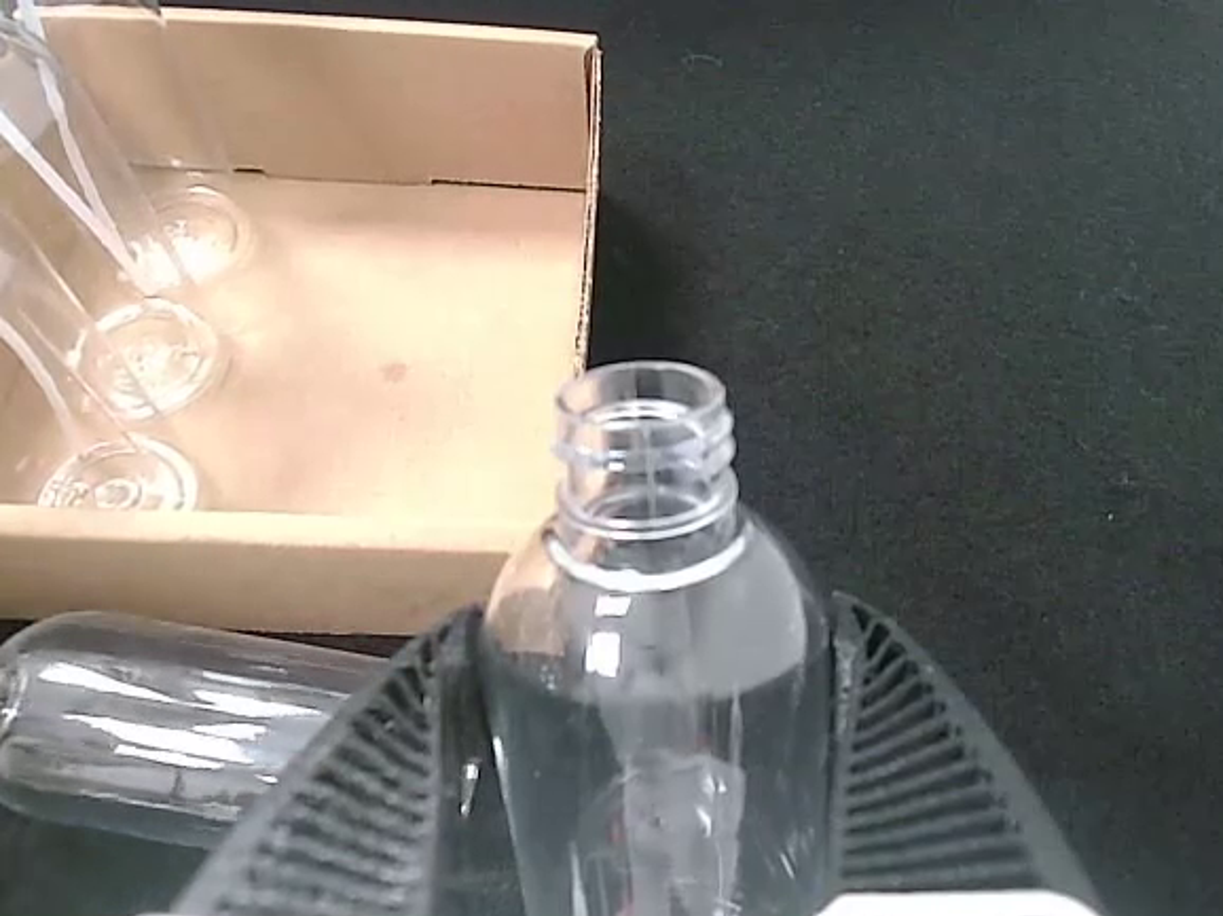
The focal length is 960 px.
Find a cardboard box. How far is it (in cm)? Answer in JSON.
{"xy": [415, 159], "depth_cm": 28.7}
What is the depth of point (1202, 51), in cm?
33.1
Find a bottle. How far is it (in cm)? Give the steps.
Pixel: (661, 667)
Edge pixels: (487, 688), (828, 688)
Size in pixels = 828 - 487 = 341 px
Physical size ~ 4.1 cm
Distance from the camera = focal length * physical size / size in pixels = 960 * 4.1 / 341 = 11.5 cm
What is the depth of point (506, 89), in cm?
26.4
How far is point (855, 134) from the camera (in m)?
0.31
